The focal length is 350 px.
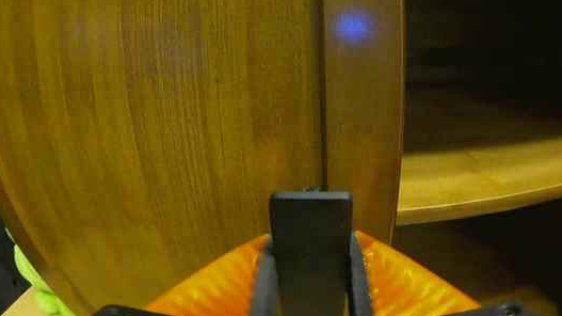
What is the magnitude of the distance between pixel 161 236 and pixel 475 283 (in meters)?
0.433

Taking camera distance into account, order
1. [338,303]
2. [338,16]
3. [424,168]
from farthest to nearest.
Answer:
[424,168] > [338,303] > [338,16]

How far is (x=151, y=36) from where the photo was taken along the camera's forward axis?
5.32 inches

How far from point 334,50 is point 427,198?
0.369ft

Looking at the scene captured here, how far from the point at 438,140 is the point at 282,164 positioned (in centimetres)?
16.4

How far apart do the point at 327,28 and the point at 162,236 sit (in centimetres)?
15.8

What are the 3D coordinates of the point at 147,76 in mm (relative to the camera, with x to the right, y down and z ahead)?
(-62, -39, 144)

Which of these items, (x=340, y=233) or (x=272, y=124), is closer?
(x=340, y=233)

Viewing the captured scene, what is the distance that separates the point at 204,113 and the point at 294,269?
0.282 feet

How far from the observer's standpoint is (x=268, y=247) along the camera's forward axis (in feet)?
0.464

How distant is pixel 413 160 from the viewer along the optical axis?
0.230m

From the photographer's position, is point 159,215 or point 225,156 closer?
point 225,156

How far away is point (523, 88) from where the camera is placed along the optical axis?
1.247 feet

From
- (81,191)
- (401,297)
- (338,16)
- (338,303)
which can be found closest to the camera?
(401,297)

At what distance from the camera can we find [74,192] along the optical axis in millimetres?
184

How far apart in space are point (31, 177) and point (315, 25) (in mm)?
206

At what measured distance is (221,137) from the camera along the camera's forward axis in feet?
0.508

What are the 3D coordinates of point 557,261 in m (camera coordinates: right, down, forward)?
(0.348, 0.187, 0.325)

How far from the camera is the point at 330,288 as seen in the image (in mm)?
140

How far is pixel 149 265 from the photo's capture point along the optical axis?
20.6 cm

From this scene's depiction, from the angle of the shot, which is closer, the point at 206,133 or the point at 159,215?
the point at 206,133

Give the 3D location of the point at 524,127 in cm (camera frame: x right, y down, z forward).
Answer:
(22.2, -1.8, 25.6)

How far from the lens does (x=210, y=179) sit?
0.547ft
